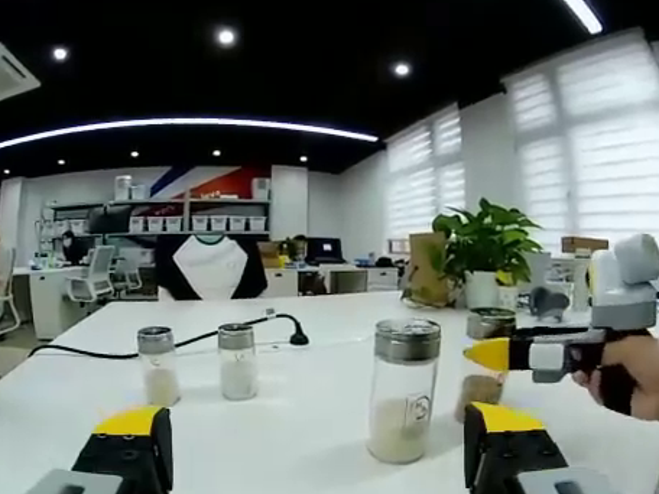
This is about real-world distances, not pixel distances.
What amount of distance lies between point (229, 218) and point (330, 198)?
1.998 metres

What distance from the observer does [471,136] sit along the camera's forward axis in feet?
9.095

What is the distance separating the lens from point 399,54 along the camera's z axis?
2531 millimetres

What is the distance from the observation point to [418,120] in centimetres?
356.9

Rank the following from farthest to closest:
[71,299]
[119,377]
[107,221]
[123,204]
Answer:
1. [123,204]
2. [107,221]
3. [71,299]
4. [119,377]

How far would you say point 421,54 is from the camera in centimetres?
247.6

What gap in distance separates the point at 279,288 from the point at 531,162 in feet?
8.533

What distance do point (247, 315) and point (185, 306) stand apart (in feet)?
0.847

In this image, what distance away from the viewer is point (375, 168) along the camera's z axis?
188.23 inches

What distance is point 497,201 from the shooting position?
2526 millimetres

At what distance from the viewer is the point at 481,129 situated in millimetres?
2638

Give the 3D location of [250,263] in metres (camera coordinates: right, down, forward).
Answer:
(-0.331, 0.067, 1.249)

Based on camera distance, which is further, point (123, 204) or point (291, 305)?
point (123, 204)

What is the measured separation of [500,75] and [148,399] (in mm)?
3285

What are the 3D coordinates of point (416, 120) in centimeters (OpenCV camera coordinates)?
(113.1, -165.8, 360.5)

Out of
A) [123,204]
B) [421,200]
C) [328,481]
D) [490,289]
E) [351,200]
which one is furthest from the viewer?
[351,200]

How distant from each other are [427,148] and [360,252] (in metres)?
2.199

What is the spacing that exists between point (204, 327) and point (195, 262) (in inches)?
21.03

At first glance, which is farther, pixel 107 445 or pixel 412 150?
pixel 412 150

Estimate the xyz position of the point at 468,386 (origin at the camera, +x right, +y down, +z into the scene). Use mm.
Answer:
(142, 136, 259)

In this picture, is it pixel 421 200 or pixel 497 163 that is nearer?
pixel 497 163

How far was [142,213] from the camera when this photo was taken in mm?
4418

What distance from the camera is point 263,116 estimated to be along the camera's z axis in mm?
3968
